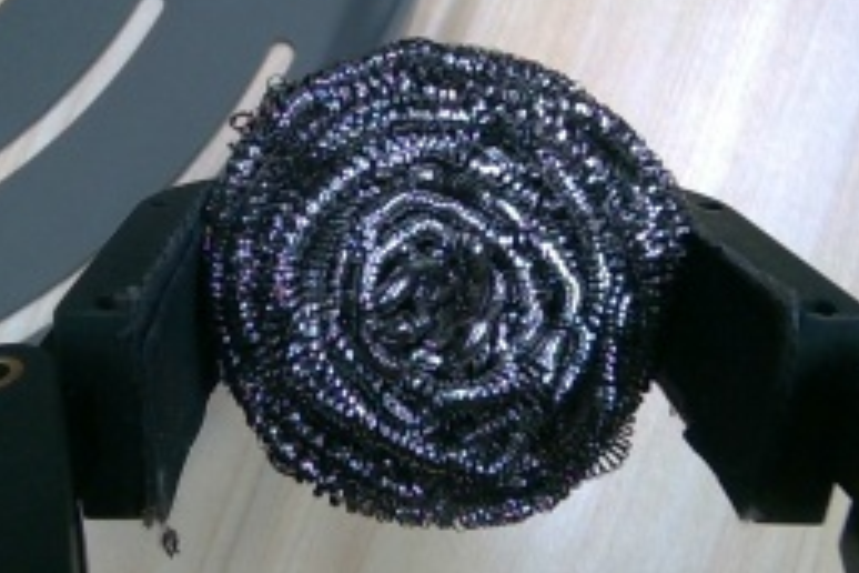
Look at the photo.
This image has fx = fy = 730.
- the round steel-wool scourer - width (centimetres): 5.4
